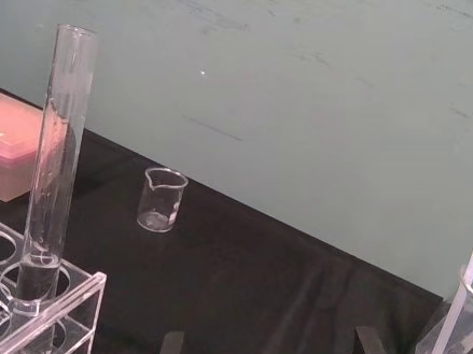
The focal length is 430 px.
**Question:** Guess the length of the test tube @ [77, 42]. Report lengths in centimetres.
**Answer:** 13.0

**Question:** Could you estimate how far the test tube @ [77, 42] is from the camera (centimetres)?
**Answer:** 17.8

